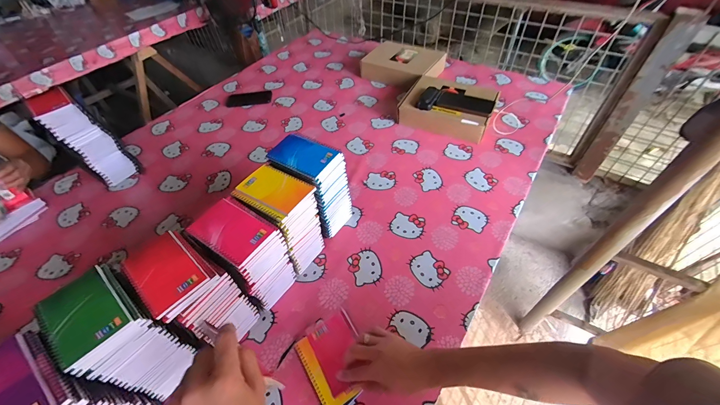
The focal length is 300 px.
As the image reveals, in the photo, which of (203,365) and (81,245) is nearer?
(203,365)

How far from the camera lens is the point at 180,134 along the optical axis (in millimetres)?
1065

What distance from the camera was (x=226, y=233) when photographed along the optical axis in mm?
505

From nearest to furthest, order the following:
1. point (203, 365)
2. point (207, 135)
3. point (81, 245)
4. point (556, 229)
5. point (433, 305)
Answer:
1. point (203, 365)
2. point (433, 305)
3. point (81, 245)
4. point (207, 135)
5. point (556, 229)

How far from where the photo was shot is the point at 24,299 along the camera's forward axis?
0.688 metres

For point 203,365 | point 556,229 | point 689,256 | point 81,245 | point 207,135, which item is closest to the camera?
point 203,365

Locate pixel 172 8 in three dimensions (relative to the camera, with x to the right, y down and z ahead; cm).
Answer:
(-134.2, -139.0, 218.5)

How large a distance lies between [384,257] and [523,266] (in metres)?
1.321

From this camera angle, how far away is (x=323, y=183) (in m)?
0.602

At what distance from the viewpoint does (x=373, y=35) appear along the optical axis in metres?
1.540

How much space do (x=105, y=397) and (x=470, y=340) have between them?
1418 mm

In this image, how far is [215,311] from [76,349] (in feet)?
0.541

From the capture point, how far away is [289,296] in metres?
0.650

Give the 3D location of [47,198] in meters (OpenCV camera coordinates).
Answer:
(-0.909, -0.012, 0.886)

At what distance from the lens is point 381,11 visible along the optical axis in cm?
143.1

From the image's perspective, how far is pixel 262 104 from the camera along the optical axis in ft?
3.805

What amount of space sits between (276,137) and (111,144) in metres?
0.457

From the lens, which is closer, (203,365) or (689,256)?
(203,365)

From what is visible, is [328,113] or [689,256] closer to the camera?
[328,113]

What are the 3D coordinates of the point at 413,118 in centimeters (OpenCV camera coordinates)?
(17.4, -27.4, 98.7)

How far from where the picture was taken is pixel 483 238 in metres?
0.729

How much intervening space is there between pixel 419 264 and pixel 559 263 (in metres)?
1.426

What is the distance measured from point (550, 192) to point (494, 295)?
60.2cm
